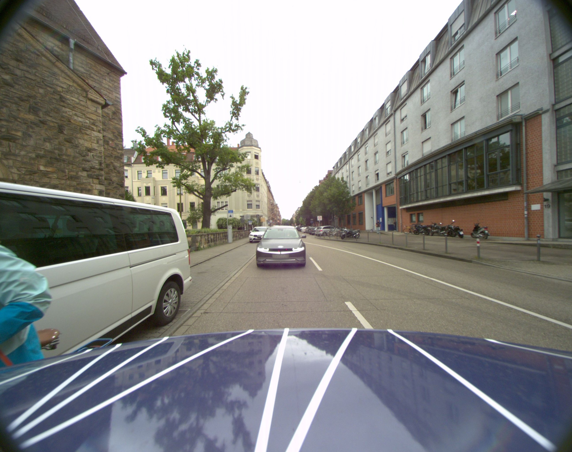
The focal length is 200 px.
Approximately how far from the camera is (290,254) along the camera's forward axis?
729cm

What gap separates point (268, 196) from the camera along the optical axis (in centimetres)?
6626

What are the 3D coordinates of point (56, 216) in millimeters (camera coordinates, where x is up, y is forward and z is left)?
(107, 1854, 2127)

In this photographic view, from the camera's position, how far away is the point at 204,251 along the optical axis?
45.3 feet

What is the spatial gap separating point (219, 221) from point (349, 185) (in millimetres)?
29223

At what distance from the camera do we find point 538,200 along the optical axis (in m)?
11.3

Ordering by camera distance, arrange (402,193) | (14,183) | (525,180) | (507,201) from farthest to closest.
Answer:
(402,193) → (507,201) → (525,180) → (14,183)

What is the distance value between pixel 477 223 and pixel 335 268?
14.3m

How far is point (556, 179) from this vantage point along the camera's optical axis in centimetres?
1072

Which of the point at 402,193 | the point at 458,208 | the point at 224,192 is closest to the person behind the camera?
the point at 458,208

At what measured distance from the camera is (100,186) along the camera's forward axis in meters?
8.21

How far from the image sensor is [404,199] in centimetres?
2293

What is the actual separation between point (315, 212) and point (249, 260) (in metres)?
47.4

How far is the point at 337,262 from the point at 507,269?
5.89 m

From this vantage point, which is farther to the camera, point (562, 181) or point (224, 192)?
point (224, 192)

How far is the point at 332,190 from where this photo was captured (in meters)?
36.3

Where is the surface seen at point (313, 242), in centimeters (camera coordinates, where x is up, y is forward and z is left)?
(-143, 2049, -274)

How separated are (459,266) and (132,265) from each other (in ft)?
34.7

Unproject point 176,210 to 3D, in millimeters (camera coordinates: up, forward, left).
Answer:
(3779, 43009, 23640)

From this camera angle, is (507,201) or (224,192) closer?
(507,201)

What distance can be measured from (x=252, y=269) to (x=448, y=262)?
862 centimetres

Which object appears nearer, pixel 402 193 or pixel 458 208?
pixel 458 208

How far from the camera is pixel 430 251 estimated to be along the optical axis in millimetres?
11418
